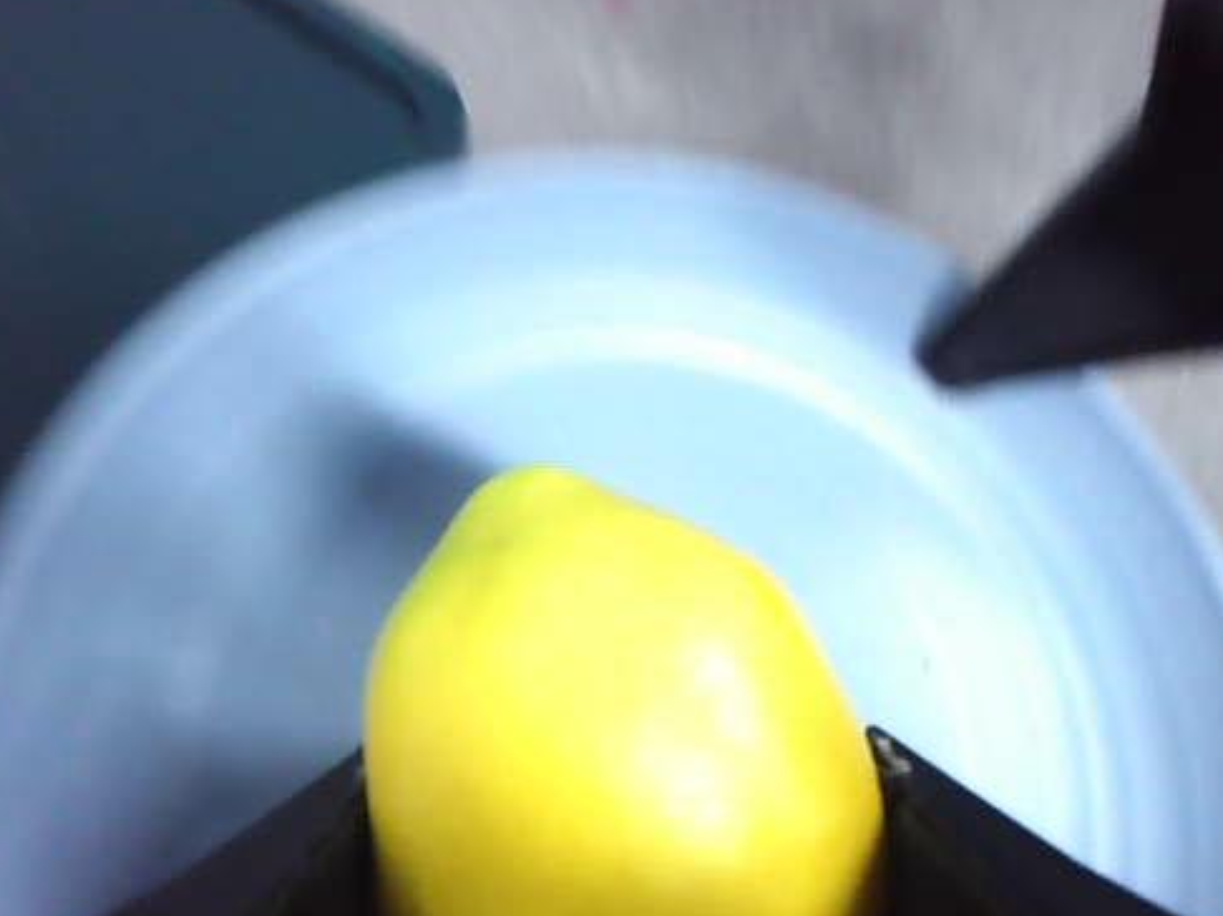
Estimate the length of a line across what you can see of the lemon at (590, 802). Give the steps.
Physical size ≈ 4.9 cm
Edge pixels: (368, 802), (882, 802)
Size in pixels = 882 - 368 = 514 px
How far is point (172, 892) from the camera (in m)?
0.092
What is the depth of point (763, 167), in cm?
33.5
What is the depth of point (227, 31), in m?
0.328
